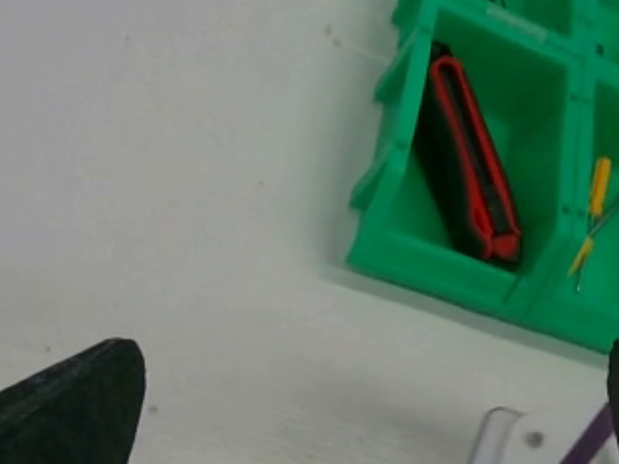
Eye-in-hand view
Farther one, the spot at 292,10 or the tray at 419,250? Answer in a sentence. Ranking the spot at 292,10 and the tray at 419,250 by depth, the farther comes out as the spot at 292,10.
Distance from camera: which is greater, the spot at 245,324 or the spot at 427,193? Answer in a sentence. Of the two, the spot at 245,324 and the spot at 427,193, the farther is the spot at 427,193.
Which is nearest the camera out of the spot at 443,330 and the spot at 596,165? Answer in a sentence. Looking at the spot at 443,330 and the spot at 596,165, what sits nearer the lens is the spot at 443,330.
what is distance of the spot at 304,135 to the camera
No need to be exact. Answer in a sentence. The distance between the camera and the spot at 304,135 comes out to 51 cm.
From this vantage point, how far off is the spot at 288,403? No need to be exact. Answer in a sentence. The scene depth at the spot at 288,403 is 44 cm.
Taking depth into account, what's the distance between the tray at 419,250 and the spot at 443,330? No need to be exact. Answer in a sentence. Measured in 3D, the distance from the tray at 419,250 to the spot at 443,330 is 7 cm.
